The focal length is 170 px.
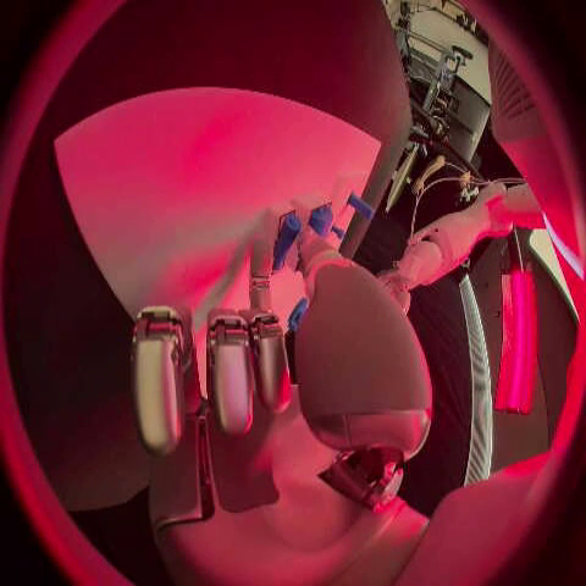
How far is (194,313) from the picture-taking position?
0.12 metres

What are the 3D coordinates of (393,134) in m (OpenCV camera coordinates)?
(0.251, -0.304, 0.277)

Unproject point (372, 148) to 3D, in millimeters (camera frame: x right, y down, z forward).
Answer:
(144, -199, 219)

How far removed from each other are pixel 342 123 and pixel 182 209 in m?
0.16

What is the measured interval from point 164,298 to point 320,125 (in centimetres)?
15.8

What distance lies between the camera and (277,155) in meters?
0.10

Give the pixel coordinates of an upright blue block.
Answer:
[287, 238]

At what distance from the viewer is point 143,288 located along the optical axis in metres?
0.07

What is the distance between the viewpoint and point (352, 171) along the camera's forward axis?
0.665 ft

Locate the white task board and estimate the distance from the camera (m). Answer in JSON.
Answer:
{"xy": [170, 206], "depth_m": 0.065}

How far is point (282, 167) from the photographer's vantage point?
10.9 centimetres

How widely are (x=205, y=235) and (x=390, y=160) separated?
529 mm

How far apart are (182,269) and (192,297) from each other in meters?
0.02

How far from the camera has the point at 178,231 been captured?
0.08 meters

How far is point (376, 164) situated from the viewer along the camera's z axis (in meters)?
0.29

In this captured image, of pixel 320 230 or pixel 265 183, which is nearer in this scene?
pixel 265 183

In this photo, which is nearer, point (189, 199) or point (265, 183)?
point (189, 199)

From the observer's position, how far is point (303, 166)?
12.5 centimetres

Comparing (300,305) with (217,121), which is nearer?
(217,121)
